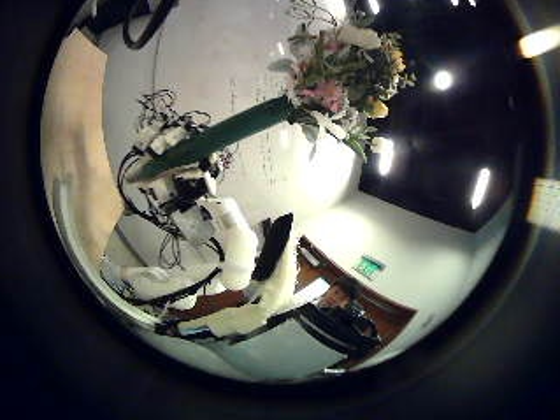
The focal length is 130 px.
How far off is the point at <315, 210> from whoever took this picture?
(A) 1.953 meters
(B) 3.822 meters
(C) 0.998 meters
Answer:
A
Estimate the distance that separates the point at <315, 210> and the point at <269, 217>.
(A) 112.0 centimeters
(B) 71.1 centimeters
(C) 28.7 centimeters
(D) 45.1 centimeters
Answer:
B
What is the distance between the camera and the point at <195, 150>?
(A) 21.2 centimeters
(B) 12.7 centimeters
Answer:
B
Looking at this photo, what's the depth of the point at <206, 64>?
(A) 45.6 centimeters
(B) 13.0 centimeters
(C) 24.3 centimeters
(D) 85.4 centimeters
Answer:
A
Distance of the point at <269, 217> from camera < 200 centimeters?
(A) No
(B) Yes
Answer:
B
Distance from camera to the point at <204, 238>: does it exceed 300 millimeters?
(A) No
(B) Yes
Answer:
A
